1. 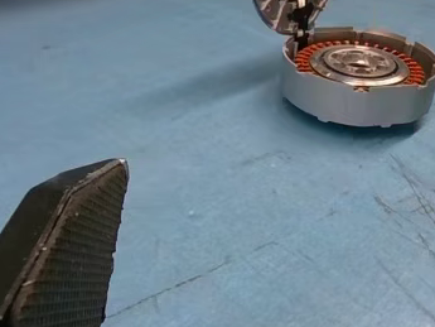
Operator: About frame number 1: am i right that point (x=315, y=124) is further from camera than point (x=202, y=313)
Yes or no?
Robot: Yes.
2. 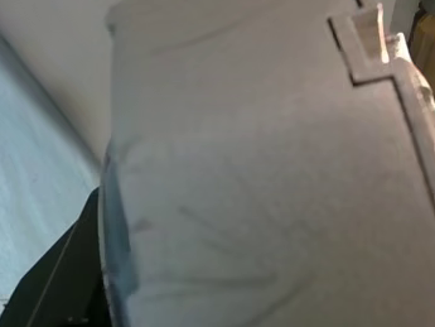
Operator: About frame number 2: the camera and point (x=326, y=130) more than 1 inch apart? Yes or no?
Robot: Yes.
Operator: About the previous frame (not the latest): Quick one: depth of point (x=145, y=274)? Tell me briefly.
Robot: 7.7 inches.
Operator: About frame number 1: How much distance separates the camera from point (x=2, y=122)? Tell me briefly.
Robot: About 11.0 inches from the camera.
